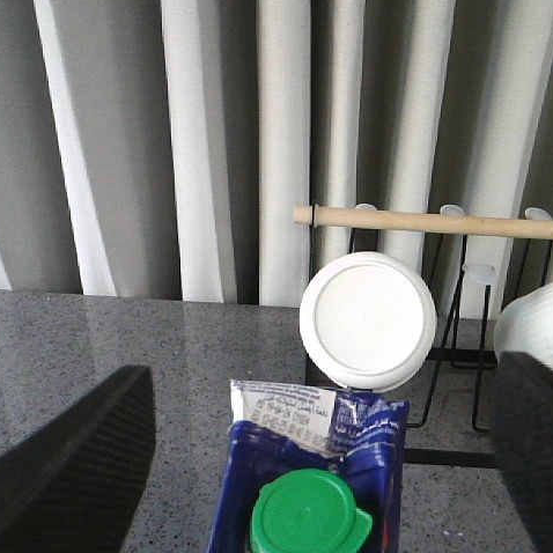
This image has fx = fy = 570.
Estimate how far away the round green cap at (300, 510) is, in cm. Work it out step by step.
Real span ≈ 3.4 cm
Opposite edges: (252, 510), (363, 510)
Apparent span = 363 - 252 = 111 px
Depth = focal length · real span / apparent span = 570 · 3.4 / 111 = 17.5 cm
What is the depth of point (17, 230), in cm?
59.0
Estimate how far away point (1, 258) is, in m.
0.592
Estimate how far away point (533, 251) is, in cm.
52.9
